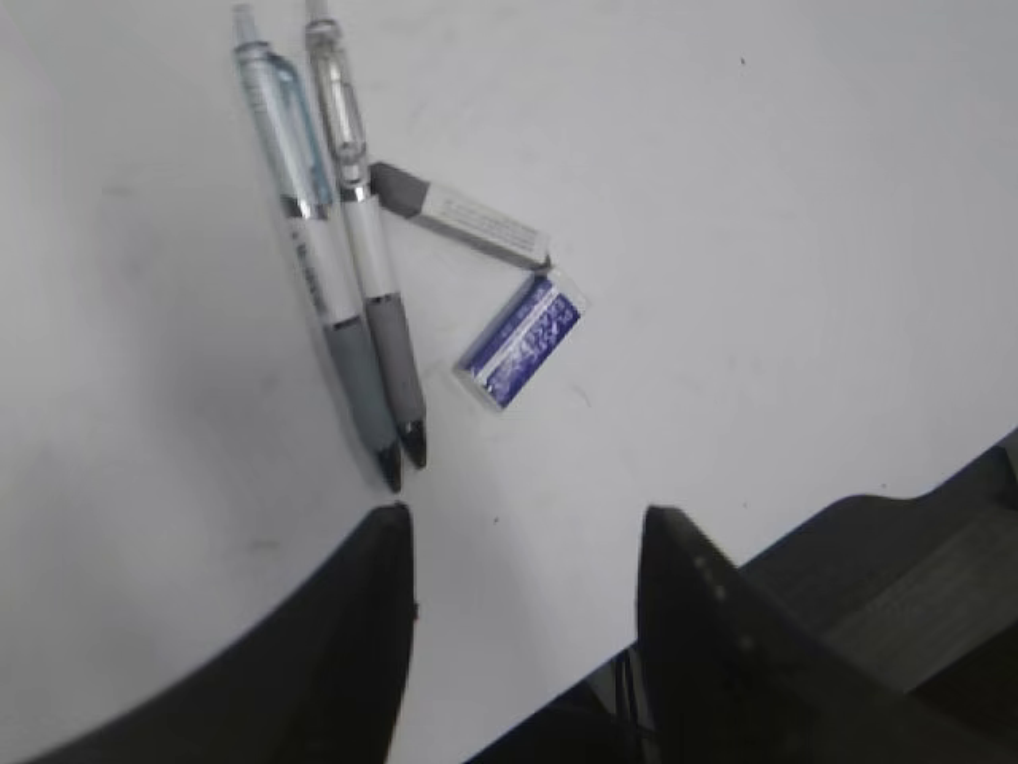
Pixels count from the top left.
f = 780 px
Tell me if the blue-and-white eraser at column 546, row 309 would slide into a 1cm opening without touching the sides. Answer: No.
